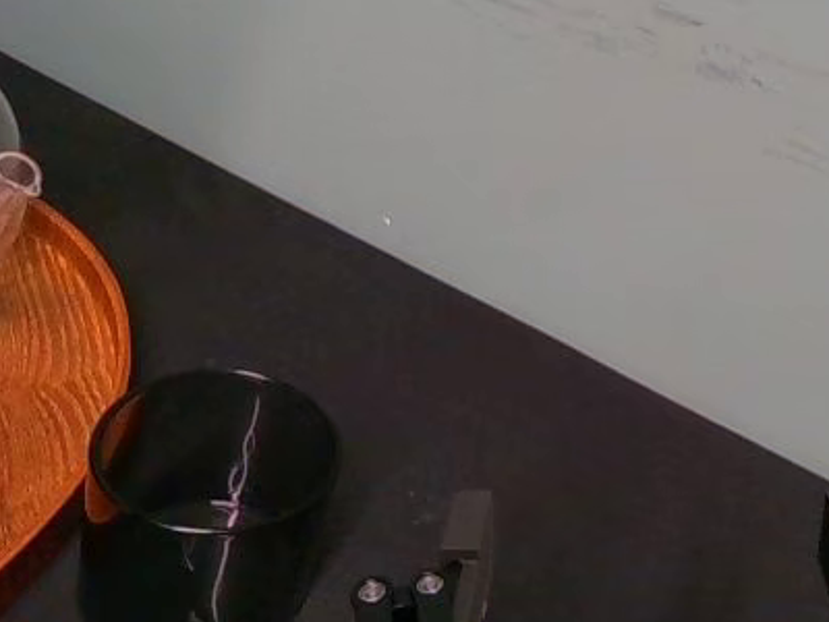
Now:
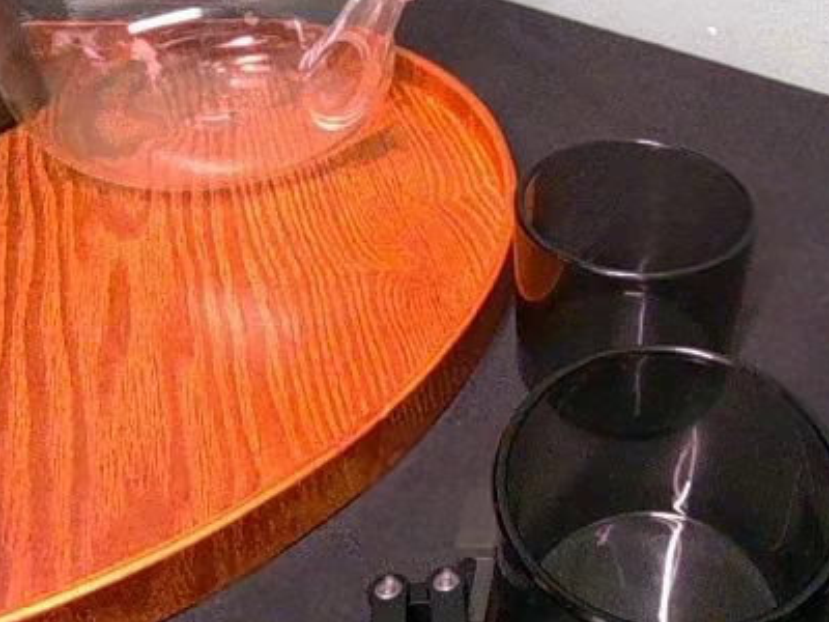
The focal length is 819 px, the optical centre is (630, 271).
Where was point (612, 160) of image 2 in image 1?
[218, 389]
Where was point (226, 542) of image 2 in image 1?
out of view
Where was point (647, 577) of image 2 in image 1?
out of view
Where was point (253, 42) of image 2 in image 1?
out of view
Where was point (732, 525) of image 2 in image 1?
out of view
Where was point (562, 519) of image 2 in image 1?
out of view
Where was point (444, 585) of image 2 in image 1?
on the gripper
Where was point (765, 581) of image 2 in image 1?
out of view
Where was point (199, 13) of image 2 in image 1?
out of view
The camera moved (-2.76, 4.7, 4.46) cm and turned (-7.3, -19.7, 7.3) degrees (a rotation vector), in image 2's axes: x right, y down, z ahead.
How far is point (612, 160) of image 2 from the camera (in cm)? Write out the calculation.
Match in image 1: (218, 389)
Lens distortion: small
With the camera's turn undone = (218, 389) rotated by (7.3, 19.7, -7.3) degrees = (541, 306)
Parallax in y = 306 - 160 = 146 px
Pixels from centre = 306 - 271 = 35 px
Depth = (focal length * move down - pixels from centre * move ahead) / parallax = (819 * 4.7 - 35 * 4.46) / 146 = (3849.3 - 156.1) / 146 = 3693.2 / 146 = 25.3 cm
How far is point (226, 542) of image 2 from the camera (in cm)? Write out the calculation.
Match in image 1: out of view, so can't triangulate
Estimated depth ≈ 18.5 cm
